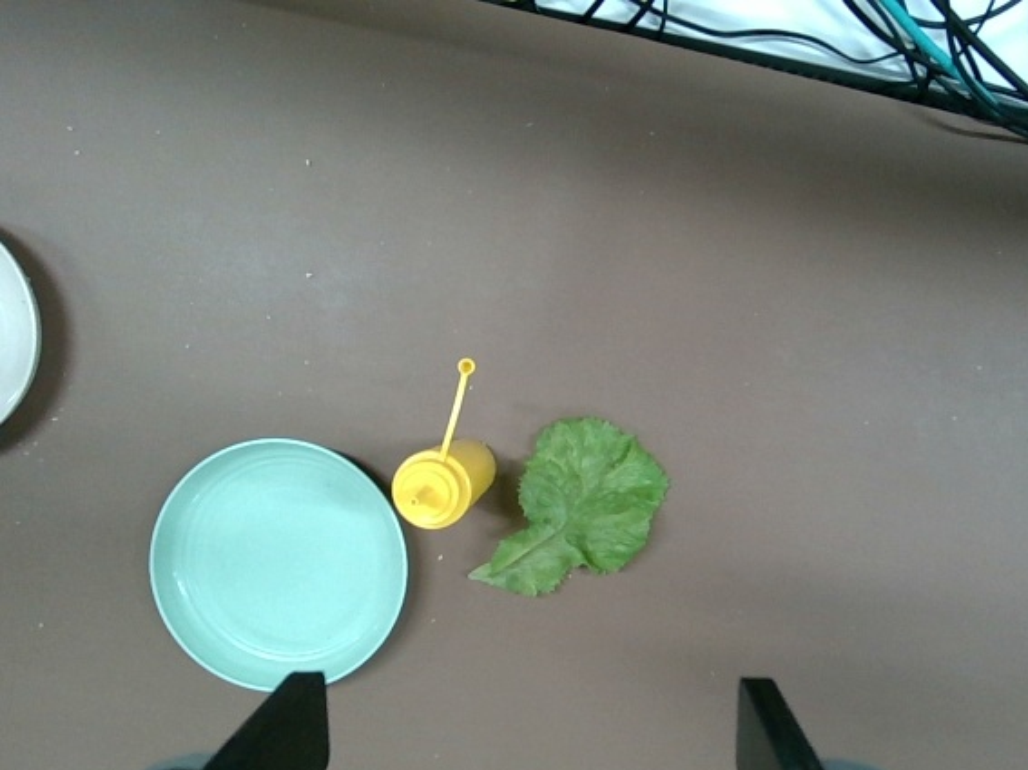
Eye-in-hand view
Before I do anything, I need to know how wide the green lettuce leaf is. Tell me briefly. Roughly 10.4 cm.
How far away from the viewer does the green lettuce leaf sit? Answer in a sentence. It's about 54.8 cm away.
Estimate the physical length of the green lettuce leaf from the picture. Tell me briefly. 14.6 cm, roughly.
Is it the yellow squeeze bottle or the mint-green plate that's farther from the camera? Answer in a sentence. The mint-green plate is more distant.
